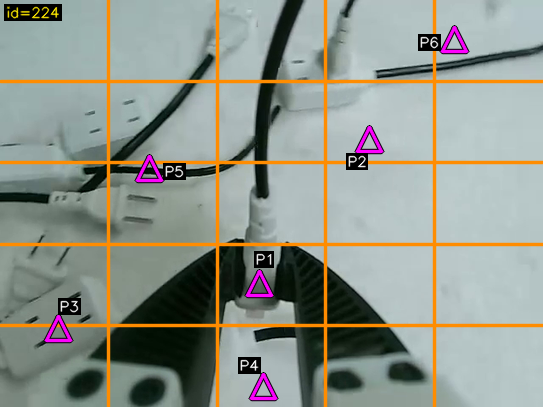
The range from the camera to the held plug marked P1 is 0.127m.
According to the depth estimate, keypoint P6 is 0.251m from the camera.
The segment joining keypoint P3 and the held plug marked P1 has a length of 0.130m.
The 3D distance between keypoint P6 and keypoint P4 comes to 0.238m.
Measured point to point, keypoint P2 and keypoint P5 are 0.129m apart.
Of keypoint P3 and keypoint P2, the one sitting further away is keypoint P2.
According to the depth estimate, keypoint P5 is 0.219m from the camera.
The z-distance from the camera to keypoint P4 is 0.188m.
